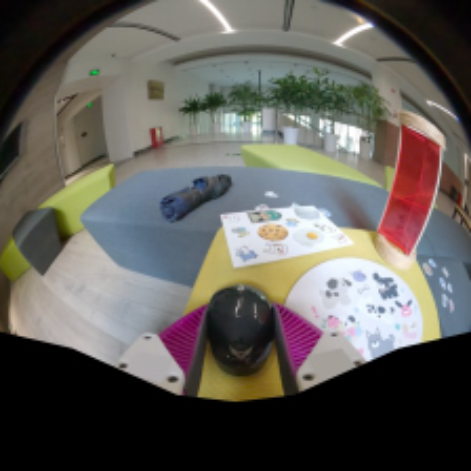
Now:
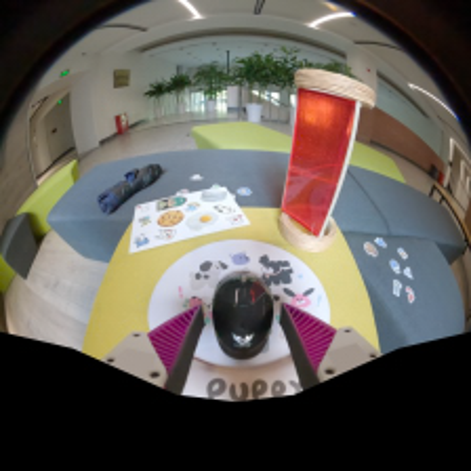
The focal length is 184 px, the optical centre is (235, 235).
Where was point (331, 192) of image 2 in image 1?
[424, 216]
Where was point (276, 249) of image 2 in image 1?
[381, 267]
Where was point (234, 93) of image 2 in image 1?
[270, 115]
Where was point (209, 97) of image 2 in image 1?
[243, 118]
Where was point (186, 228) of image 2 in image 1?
[296, 243]
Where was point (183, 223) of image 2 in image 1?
[291, 239]
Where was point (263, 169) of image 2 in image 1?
[332, 192]
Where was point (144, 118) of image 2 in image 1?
[179, 135]
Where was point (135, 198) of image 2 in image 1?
[205, 208]
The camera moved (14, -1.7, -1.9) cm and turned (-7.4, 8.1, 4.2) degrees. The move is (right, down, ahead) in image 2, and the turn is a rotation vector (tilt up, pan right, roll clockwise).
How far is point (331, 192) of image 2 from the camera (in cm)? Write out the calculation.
Same point in image 1: (424, 216)
Lens distortion: too large to triangulate
Estimated depth ≈ 20.8 cm
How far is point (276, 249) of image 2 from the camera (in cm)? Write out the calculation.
Same point in image 1: (381, 267)
Lens distortion: too large to triangulate
Estimated depth ≈ 27.3 cm
